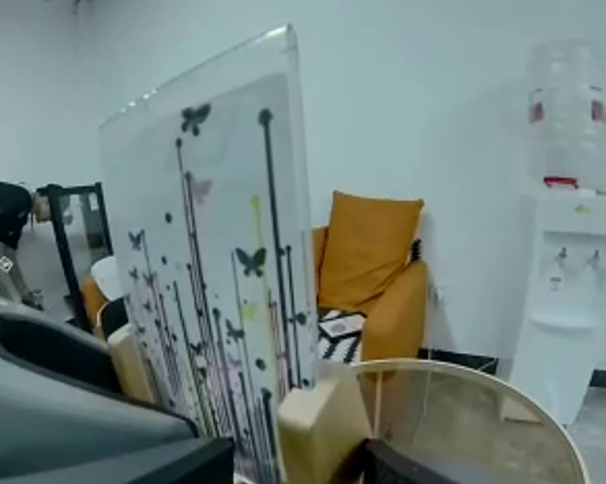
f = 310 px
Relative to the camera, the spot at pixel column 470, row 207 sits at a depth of 1125 mm.
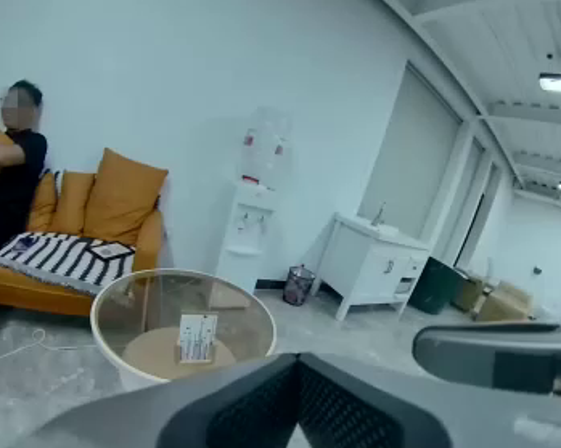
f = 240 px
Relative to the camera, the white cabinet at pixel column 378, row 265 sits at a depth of 1756 mm.
